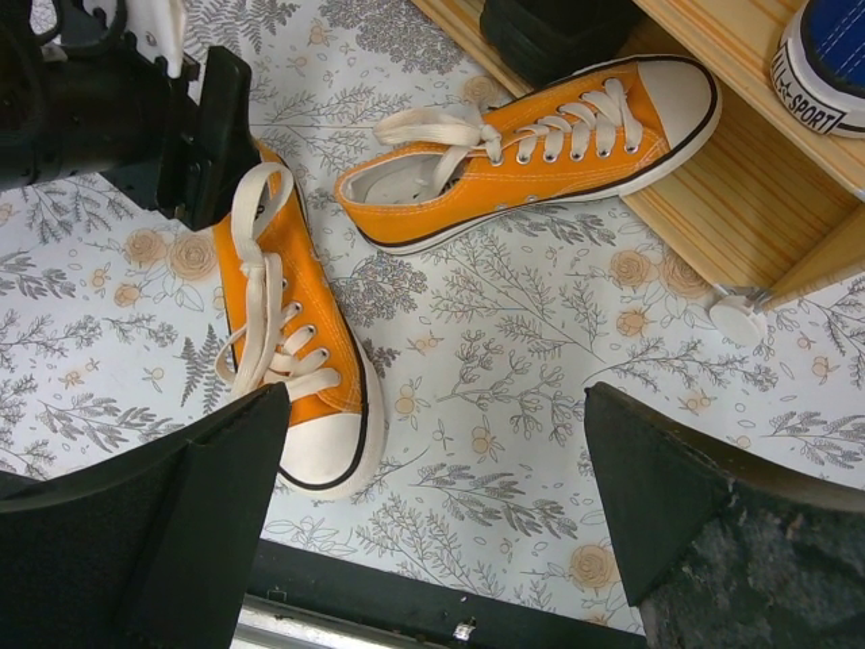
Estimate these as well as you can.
If the rule is 'grab the blue shoe at [818, 64] unless it is closer to the camera than the black shoe at [548, 39]', should the blue shoe at [818, 64] be grabbed?
(A) yes (B) no
B
Suppose the black shoe at [548, 39] gets towed away from the blue shoe at [818, 64]. Which side of the black shoe at [548, 39] is at the front, left or right?
(A) right (B) left
B
The orange shoe at [596, 135] lands on which side, left or right, if the image is flipped top-to-bottom?
(A) right (B) left
A
If the blue shoe at [818, 64] and the black shoe at [548, 39] swapped places, on which side of the blue shoe at [818, 64] would the black shoe at [548, 39] then be in the image, left or right?
(A) left (B) right
B
If a lamp at the camera lit two equally pale objects, which would get less light, the orange shoe at [596, 135] or the blue shoe at [818, 64]?
(A) the blue shoe (B) the orange shoe
B
Taking the orange shoe at [596, 135] as zero, is the gripper's sideways error toward the camera's left or right?
(A) right (B) left
B
